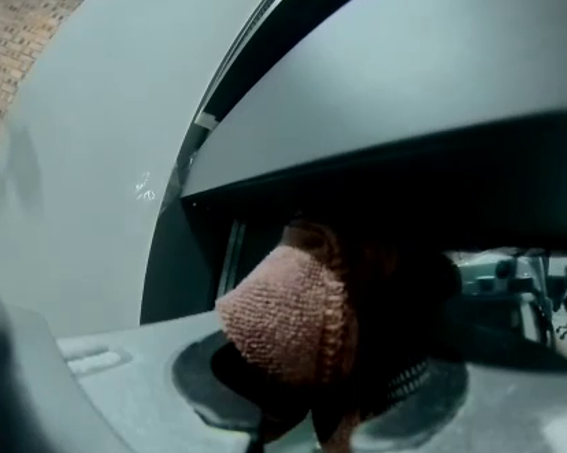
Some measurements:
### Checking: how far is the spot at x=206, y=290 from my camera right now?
approximately 294 mm

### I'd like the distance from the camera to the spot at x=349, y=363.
approximately 68 mm

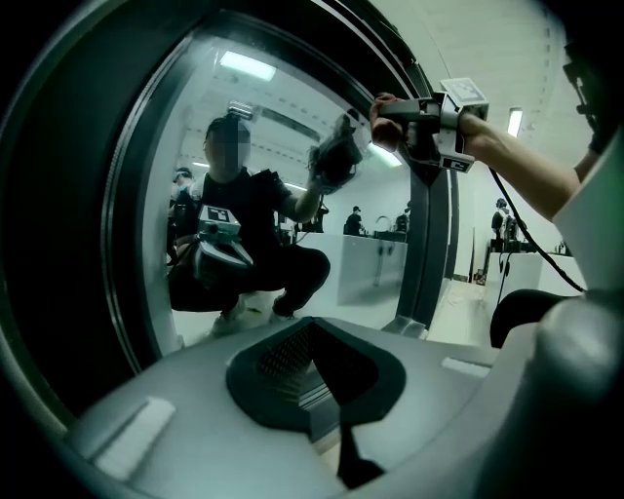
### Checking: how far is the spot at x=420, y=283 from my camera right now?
approximately 623 mm

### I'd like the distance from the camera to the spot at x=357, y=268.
approximately 1258 mm

